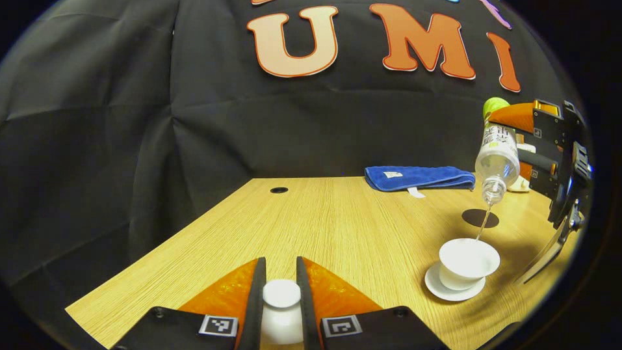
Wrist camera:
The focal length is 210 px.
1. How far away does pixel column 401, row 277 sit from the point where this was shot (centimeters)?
23.5 cm
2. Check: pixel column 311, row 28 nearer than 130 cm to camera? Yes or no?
yes
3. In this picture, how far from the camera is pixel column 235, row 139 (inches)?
27.5 in
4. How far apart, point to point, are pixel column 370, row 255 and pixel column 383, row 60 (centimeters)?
63.3 cm
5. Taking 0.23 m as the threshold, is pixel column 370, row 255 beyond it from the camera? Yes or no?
yes
